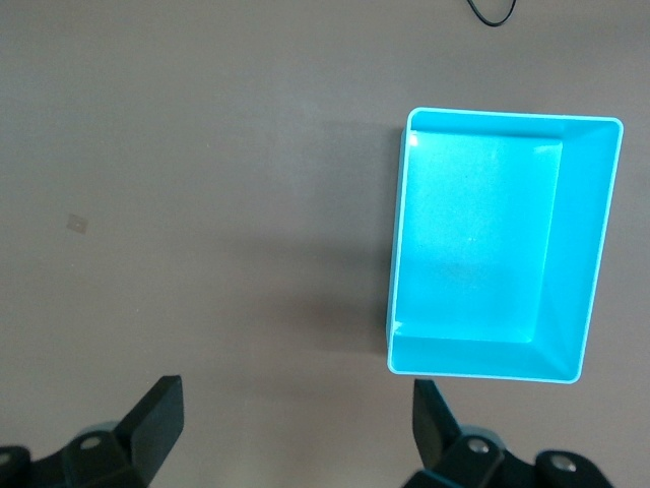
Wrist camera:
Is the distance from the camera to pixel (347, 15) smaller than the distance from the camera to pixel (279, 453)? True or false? True
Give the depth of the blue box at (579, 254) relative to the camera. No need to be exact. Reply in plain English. In camera coordinates, the blue box at (579, 254) has a depth of 49 centimetres.
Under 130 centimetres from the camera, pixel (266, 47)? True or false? True
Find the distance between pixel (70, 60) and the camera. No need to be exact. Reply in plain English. Seen from the camera, pixel (70, 60) lies at a depth of 53 centimetres.
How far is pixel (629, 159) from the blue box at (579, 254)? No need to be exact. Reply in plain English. Pixel (629, 159) and the blue box at (579, 254) sit about 17 centimetres from each other.
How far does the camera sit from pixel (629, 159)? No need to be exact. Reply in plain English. From where the picture was taken, pixel (629, 159) is about 54 centimetres away.
